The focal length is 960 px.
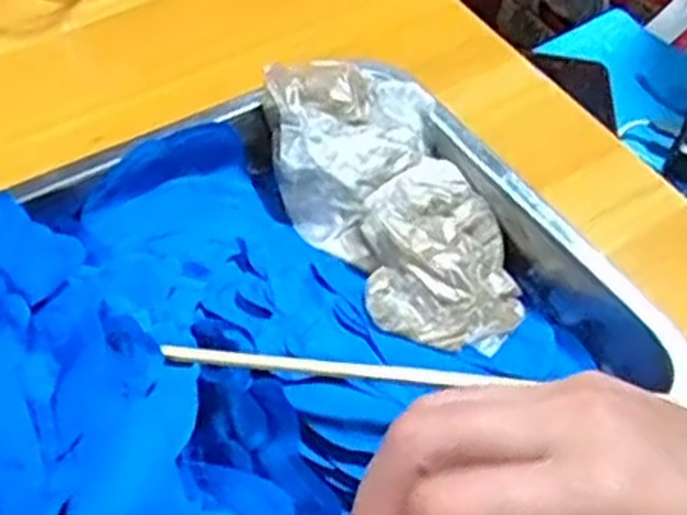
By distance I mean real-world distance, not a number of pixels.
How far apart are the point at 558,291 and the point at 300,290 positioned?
0.431ft

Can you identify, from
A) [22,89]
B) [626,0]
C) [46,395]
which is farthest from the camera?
[626,0]

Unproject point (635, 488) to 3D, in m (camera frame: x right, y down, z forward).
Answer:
(0.064, 0.051, 0.210)

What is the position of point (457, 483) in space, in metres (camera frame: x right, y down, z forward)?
(0.025, 0.050, 0.212)

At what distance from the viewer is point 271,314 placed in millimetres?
430

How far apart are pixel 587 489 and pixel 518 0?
1340mm

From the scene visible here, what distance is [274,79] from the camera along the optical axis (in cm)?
51.8

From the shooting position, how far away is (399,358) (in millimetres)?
441

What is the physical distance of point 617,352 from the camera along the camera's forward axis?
0.455 m

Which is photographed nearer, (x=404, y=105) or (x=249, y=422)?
(x=249, y=422)

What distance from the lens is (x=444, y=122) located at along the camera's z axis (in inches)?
20.78

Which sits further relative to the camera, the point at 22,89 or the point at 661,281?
the point at 22,89

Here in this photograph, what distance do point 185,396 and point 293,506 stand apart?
61mm

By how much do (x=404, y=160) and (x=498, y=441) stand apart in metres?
0.302

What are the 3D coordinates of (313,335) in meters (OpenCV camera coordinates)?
(-0.014, 0.035, 0.430)

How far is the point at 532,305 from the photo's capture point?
48.7 cm

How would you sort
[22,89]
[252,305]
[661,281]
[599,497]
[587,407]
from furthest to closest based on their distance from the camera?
[22,89] → [661,281] → [252,305] → [587,407] → [599,497]

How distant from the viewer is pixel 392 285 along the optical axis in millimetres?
462

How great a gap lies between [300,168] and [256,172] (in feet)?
0.162

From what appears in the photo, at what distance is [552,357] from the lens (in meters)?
0.466

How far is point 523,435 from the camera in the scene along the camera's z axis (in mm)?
225

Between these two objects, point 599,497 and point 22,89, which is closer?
point 599,497
